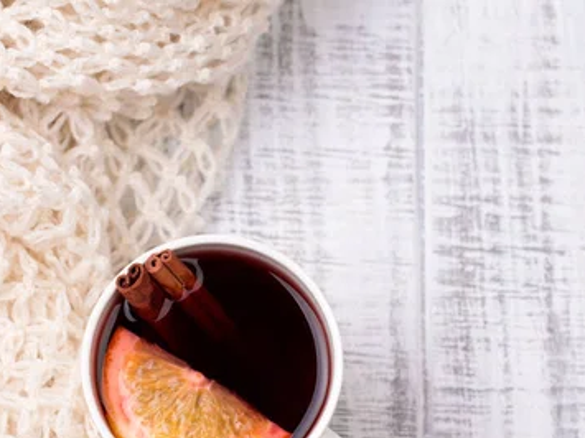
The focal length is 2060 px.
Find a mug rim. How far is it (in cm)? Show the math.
Pixel: (317, 425)
Edges: (93, 419), (333, 320)
Span in the image = √((333 - 93)² + (419 - 320)²) = 260 px
Actual span ≈ 8.3 cm
Depth = focal length · actual span / span in the image = 2060 · 8.3 / 260 = 65.8 cm
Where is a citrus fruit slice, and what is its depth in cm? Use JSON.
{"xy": [182, 417], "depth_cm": 65.4}
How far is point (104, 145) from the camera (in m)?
0.726
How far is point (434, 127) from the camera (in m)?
0.743
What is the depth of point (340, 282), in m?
0.734
